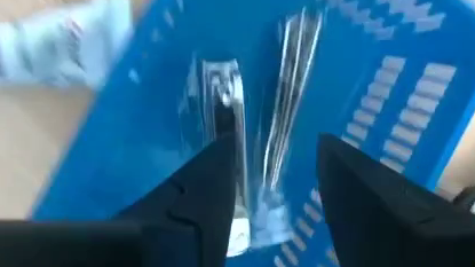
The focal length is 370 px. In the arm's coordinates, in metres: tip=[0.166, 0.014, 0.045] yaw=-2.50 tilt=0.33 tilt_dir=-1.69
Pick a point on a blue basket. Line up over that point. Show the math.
Blue basket: pixel (390, 5)
Spot straight below the gripper: (245, 112)
Offset right in the image ~ 0.053 m
Offset up in the image ~ 0.044 m
Image right, in the arm's axes = (cos(yaw), sin(yaw)) = (cos(-2.50), sin(-2.50)) = (-0.801, -0.598)
Image up, in the arm's axes = (-sin(yaw), cos(yaw)) = (0.598, -0.801)
Move = offset right * image right + offset up * image up = 0.053 * (-0.801, -0.598) + 0.044 * (0.598, -0.801) = (-0.016, -0.067) m
New position = tip + move = (0.166, 0.014) + (-0.016, -0.067) = (0.150, -0.053) m
Distance to move = sqrt((-0.016)**2 + (-0.067)**2) = 0.069 m
Already lined up (within 0.02 m)? 0.069 >= 0.02, so no
